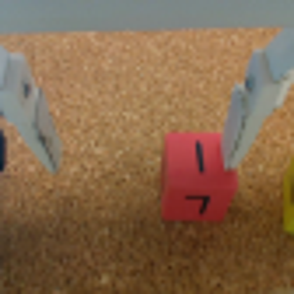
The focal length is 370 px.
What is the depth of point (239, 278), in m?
0.182
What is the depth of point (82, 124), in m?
0.245
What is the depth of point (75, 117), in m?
0.249
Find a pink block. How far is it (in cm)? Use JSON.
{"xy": [197, 183], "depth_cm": 16.9}
